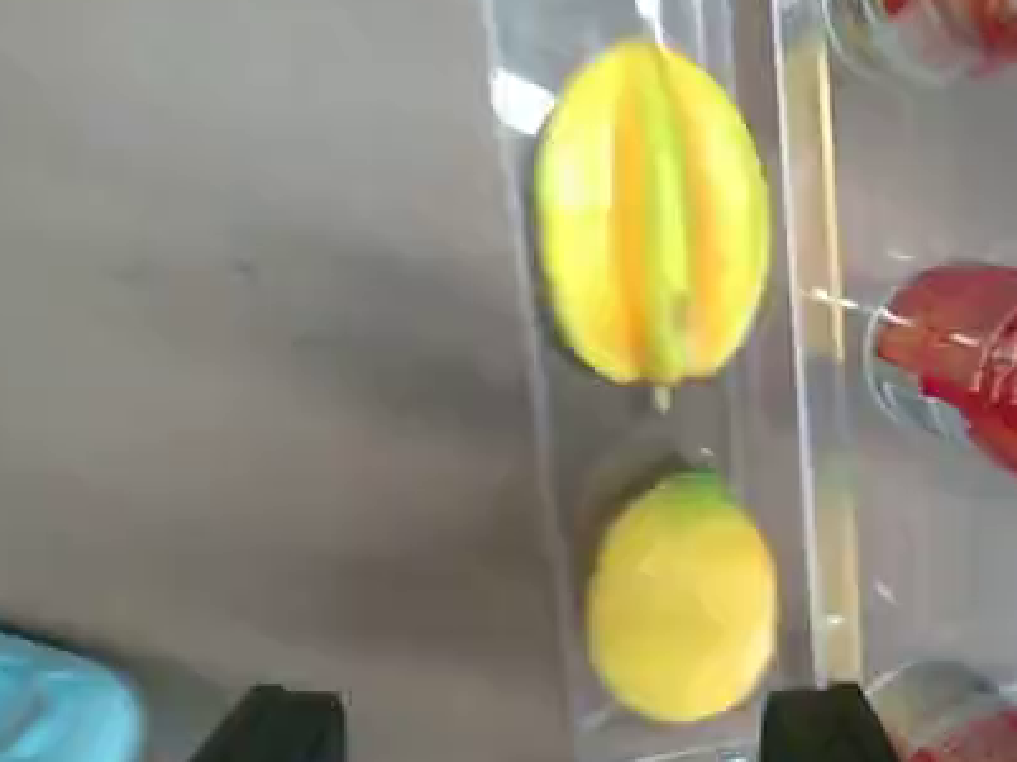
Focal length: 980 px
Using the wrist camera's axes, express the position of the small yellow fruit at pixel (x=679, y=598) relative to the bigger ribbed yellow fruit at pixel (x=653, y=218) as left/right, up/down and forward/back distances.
0.9 centimetres to the right, 11.5 centimetres down, 3.7 centimetres forward.

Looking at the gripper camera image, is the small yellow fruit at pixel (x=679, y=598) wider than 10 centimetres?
No.

